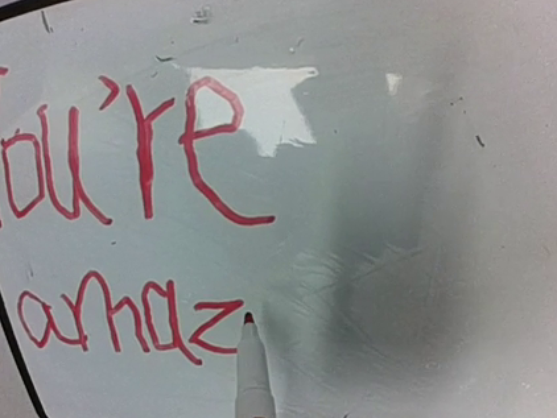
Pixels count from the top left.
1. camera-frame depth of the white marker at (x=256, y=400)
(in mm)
103 mm.
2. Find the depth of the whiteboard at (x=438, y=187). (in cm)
13.9 cm.
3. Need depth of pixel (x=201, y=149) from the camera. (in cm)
14.7 cm.
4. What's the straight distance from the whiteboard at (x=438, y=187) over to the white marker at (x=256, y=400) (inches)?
3.4 in.
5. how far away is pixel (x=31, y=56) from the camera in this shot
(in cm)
14.4 cm.
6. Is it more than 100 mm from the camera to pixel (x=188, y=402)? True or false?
True.
